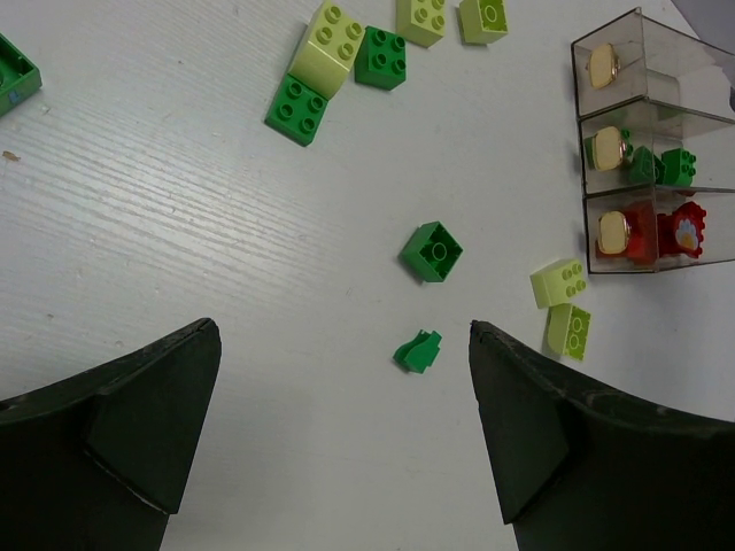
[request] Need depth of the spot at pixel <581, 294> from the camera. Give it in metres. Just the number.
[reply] 0.449
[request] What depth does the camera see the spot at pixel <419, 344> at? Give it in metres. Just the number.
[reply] 0.323
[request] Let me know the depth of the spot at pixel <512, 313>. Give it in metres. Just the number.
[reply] 0.395
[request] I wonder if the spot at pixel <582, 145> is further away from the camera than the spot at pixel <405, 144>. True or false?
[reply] True
